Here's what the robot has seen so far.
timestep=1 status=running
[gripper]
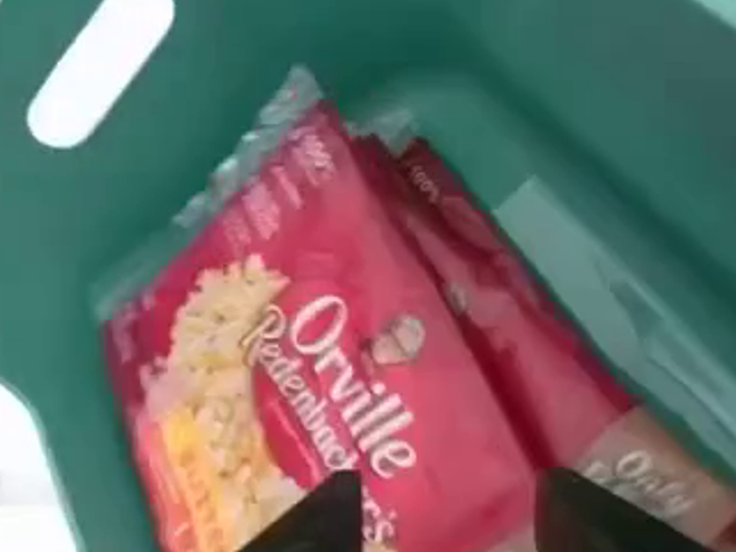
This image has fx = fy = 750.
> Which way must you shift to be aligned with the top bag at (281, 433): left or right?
Left.
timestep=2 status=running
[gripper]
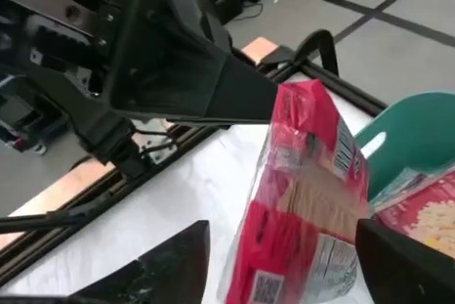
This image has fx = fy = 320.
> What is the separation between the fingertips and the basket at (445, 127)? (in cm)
Approximately 32.1cm.
